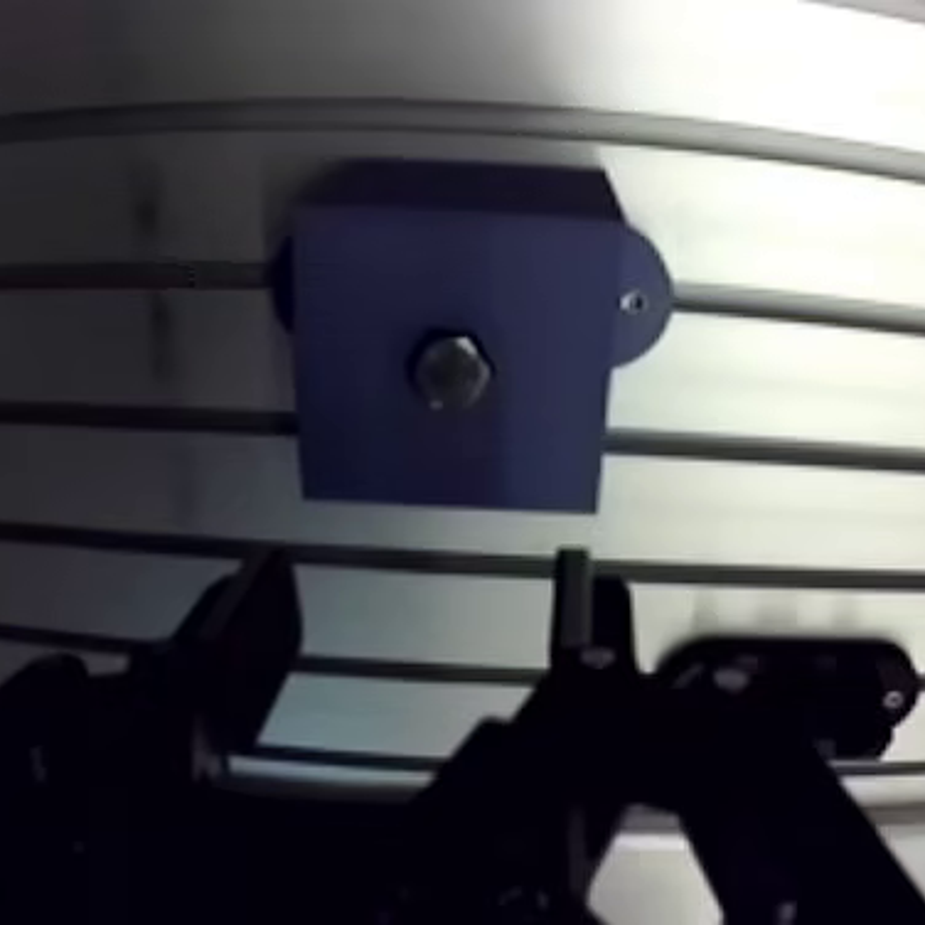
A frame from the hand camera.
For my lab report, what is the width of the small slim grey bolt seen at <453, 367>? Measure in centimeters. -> about 1.8 cm
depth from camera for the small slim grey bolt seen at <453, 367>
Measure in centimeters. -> about 21.1 cm
